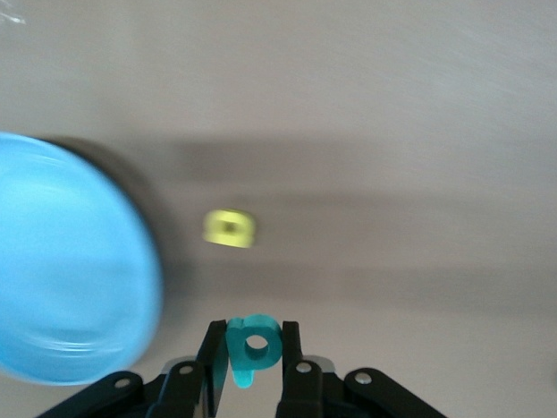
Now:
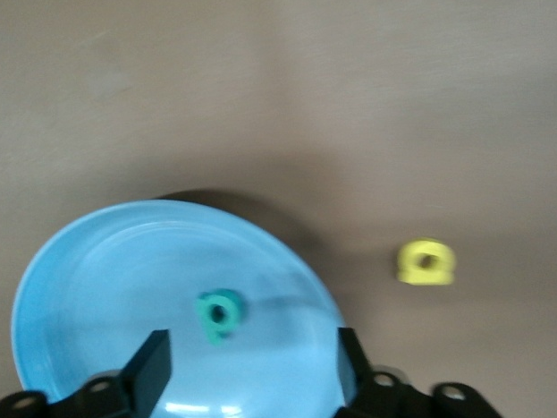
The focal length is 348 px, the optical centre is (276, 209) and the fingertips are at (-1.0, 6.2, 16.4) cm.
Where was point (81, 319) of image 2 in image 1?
out of view
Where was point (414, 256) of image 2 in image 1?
[217, 222]
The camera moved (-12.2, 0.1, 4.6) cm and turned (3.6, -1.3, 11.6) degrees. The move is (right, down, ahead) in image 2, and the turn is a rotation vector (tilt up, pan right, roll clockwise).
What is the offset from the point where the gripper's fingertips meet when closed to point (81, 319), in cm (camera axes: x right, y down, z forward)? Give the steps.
Same point in image 1: out of view, so can't triangulate
Estimated depth ≈ 21.4 cm
Right of the camera ≈ -12.1 cm
Down from the camera ≈ 6.9 cm
From the fingertips = (right, down, depth) − fingertips = (-12.1, 6.9, 21.4) − (-1.0, 6.2, 16.4) = (-11.1, 0.7, 5.0) cm
Is that point where the fingertips would close? no
